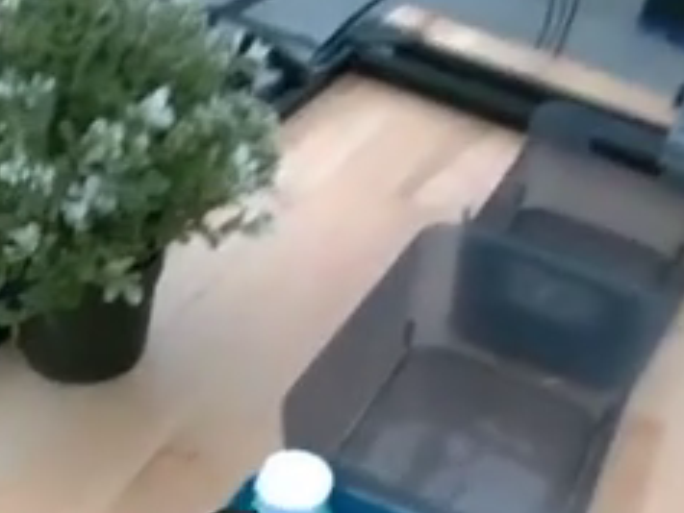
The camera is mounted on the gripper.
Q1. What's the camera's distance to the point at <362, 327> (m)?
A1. approximately 0.460 m

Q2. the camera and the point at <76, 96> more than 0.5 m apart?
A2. nope

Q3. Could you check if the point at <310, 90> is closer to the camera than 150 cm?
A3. yep

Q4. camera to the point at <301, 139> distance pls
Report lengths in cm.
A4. approximately 73.8 cm

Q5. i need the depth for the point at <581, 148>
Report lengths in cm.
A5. approximately 65.6 cm

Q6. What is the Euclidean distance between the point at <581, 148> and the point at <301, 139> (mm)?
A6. approximately 214 mm

